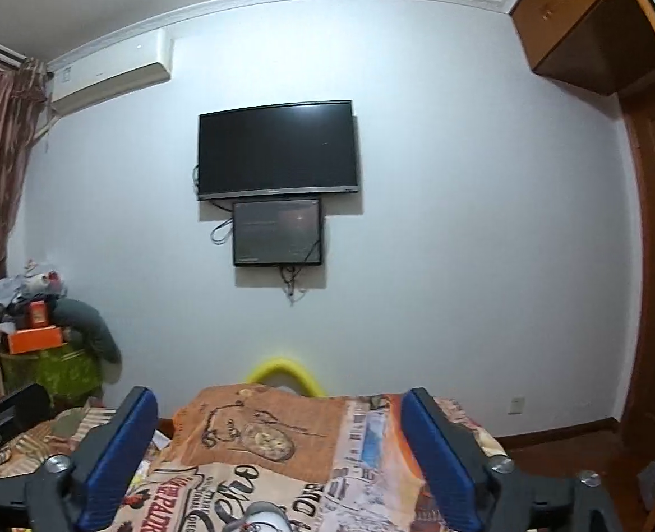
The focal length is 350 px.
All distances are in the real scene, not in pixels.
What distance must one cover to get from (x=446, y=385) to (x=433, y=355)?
175 mm

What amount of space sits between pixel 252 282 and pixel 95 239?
945mm

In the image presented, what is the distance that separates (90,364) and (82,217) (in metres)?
0.83

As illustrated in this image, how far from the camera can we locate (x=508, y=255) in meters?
1.52

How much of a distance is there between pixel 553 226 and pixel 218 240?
167.9cm

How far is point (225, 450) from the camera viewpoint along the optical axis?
61.7 centimetres

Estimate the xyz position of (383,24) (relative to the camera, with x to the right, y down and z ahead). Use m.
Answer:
(0.352, -1.307, 1.529)

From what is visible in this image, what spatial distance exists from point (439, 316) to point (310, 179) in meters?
0.84

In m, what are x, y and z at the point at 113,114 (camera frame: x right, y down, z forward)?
(-1.188, -0.925, 1.595)

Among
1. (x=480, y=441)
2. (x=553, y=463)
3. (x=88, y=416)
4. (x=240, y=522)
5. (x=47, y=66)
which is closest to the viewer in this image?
(x=240, y=522)

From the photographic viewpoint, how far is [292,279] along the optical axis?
1.55m

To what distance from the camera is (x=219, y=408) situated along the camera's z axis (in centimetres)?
75.2

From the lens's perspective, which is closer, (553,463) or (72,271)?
(553,463)

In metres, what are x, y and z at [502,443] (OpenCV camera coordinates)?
(0.979, 0.898, 1.509)

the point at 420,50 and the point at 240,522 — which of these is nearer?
the point at 240,522

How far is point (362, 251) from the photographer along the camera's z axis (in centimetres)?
154.2

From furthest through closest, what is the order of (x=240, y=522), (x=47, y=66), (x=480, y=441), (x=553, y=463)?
(x=47, y=66) > (x=553, y=463) > (x=480, y=441) > (x=240, y=522)

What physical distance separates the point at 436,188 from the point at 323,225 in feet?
1.83

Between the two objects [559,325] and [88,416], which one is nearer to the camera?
[88,416]

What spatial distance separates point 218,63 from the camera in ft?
5.14

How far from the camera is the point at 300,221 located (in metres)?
1.47

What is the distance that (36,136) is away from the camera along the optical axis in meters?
1.61

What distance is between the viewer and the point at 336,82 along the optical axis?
1542mm
